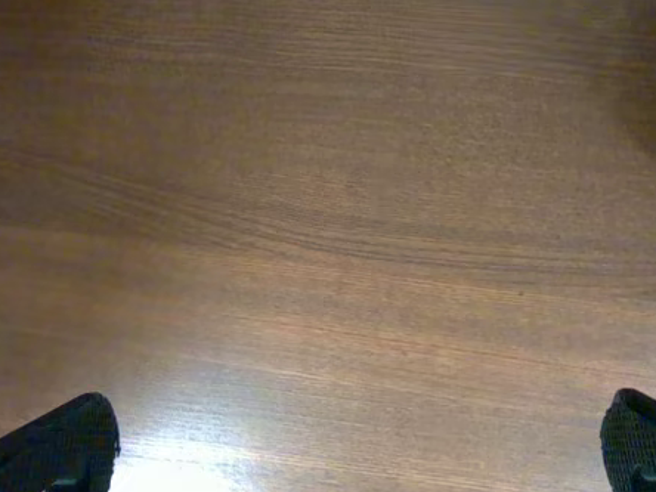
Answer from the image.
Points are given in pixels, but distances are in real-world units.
[request] Measure the straight-line distance from the point at (449, 98) to the point at (616, 189). Reply in plain English.
[reply] Approximately 15.8 cm.
[request] Less than 60 cm between the lens and the point at (616, 189)?
[reply] Yep.
[request] Tell me the distance from the camera to the point at (506, 77). Reply in plain English.
[reply] Approximately 39.5 cm.
[request] how far is the point at (401, 126) from the point at (506, 77) in real life
Reply in plain English.
[reply] Approximately 9.7 cm.
